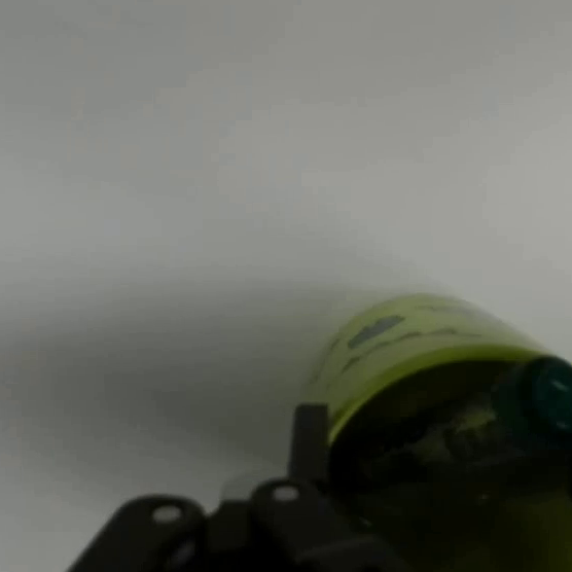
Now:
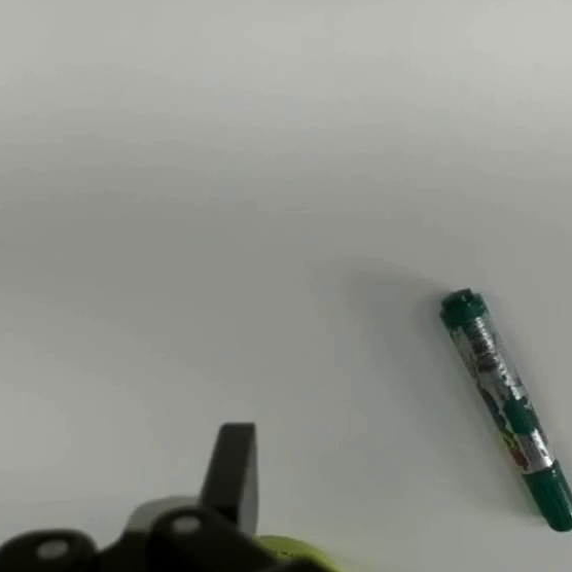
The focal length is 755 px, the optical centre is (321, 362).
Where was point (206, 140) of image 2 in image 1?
out of view
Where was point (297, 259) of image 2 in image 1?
out of view
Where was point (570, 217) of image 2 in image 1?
out of view
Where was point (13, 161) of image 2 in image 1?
out of view
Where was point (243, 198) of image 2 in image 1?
out of view
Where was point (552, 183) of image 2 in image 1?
out of view
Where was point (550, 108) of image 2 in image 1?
out of view
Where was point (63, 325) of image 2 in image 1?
out of view
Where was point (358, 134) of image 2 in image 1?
out of view
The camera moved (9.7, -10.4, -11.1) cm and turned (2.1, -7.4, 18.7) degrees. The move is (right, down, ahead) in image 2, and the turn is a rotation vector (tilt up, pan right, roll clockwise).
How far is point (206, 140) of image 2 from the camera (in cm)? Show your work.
Same point in image 1: out of view, so can't triangulate
Estimated depth ≈ 32.5 cm
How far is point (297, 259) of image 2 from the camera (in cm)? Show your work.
Same point in image 1: out of view, so can't triangulate
Estimated depth ≈ 33.4 cm
